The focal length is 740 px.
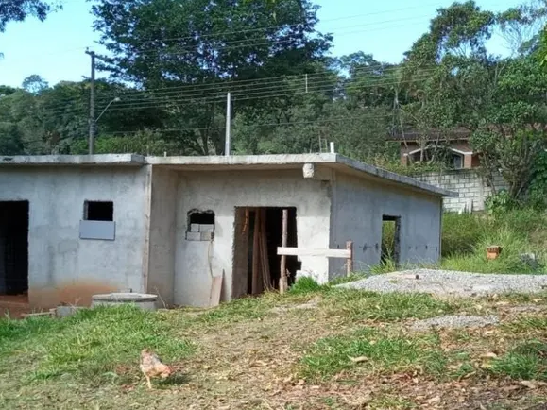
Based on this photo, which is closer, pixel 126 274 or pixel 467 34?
pixel 126 274

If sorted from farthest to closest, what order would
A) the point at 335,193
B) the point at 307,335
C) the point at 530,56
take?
the point at 530,56, the point at 335,193, the point at 307,335

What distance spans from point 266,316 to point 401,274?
8.90ft

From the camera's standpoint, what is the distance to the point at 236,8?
26.5 m

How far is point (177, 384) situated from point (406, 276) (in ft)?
16.7

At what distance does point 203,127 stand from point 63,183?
15.1 meters

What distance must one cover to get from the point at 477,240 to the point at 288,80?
36.8ft

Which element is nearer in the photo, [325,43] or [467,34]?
[467,34]

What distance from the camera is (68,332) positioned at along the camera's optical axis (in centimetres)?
776

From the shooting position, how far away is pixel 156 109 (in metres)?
28.1

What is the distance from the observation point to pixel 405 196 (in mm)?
15740

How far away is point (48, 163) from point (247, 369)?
30.0 ft

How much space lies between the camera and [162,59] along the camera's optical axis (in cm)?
2701

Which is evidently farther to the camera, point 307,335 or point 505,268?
point 505,268

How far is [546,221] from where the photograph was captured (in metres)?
19.8

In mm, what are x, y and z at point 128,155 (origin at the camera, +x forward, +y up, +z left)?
(12602, 834, 2459)

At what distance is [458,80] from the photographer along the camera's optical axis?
21503 mm

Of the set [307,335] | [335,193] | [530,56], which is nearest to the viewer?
[307,335]

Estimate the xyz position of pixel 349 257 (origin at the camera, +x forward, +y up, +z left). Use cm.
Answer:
(1097, -78, -113)

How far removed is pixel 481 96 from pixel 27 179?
13.0 m

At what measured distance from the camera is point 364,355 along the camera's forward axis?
5442 millimetres

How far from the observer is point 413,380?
4.85 metres

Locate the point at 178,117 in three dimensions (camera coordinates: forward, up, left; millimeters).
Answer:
(28451, 3319, 3633)
